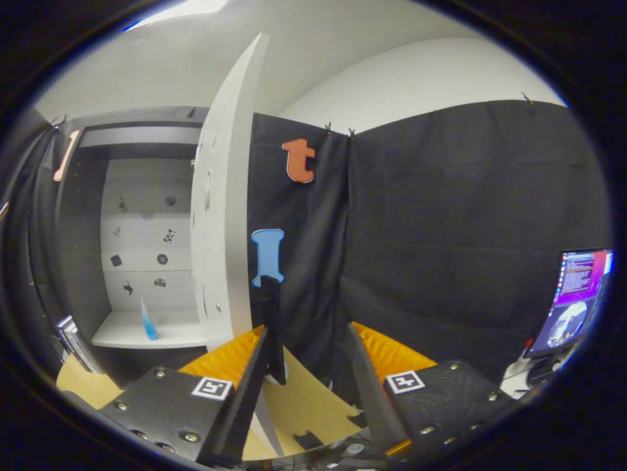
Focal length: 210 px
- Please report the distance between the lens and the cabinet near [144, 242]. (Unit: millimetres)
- Somewhere near 583 millimetres.
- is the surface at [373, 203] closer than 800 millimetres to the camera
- Nope
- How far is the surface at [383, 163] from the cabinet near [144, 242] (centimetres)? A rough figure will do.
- About 113 centimetres.
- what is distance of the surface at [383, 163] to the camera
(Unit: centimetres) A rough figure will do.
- About 101 centimetres from the camera.
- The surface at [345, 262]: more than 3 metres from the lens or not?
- Nope
